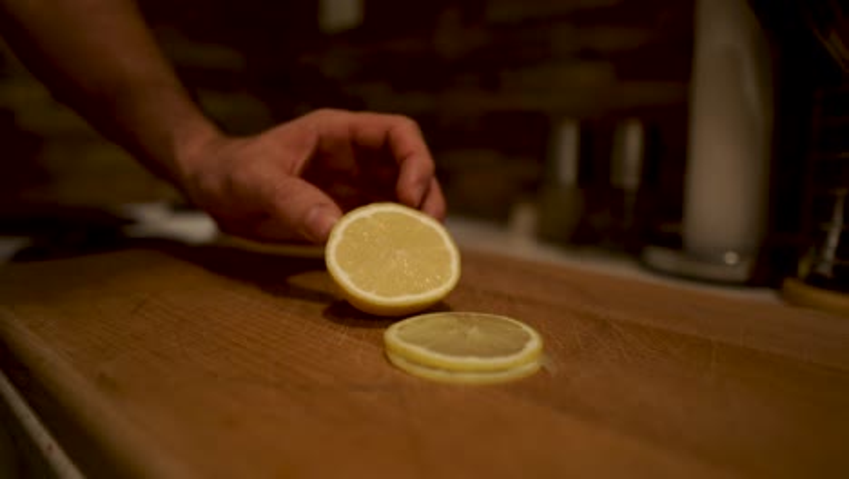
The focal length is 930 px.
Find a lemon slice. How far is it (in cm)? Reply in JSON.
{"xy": [463, 342], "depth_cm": 33.8}
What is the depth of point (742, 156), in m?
0.453
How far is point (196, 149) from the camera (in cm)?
47.3
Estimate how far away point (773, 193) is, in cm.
46.5
